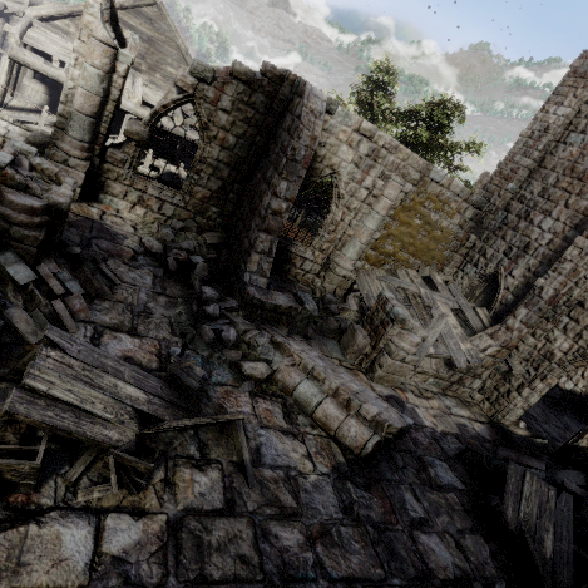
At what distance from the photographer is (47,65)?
14.9 m

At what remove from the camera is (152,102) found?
1727cm

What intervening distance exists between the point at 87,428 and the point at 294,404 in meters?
4.72

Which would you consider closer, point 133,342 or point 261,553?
point 261,553

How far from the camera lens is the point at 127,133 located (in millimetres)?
11642

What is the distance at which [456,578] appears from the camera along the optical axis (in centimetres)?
727

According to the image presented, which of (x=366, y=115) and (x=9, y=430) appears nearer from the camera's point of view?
(x=9, y=430)

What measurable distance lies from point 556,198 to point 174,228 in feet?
44.0

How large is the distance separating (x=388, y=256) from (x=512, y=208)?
5070 mm

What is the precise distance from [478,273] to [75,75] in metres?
15.4

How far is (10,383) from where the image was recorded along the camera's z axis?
5742mm

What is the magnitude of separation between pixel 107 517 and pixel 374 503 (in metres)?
4.95

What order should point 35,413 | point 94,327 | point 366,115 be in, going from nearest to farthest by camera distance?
point 35,413 → point 94,327 → point 366,115

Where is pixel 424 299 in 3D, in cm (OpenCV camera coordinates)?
(497, 21, 1576)

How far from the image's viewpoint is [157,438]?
6340mm

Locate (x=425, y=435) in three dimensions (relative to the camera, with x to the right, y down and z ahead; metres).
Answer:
(3.48, 3.80, 10.89)

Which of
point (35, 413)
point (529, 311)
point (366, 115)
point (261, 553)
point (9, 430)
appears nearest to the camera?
point (35, 413)

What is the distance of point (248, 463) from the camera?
6729 mm

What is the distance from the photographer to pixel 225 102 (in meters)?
12.0

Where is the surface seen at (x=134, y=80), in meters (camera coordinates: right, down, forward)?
(-7.05, -9.36, 17.41)

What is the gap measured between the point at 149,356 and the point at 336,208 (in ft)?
31.5

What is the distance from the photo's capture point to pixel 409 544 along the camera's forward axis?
734 centimetres

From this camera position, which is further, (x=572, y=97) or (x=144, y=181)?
(x=572, y=97)
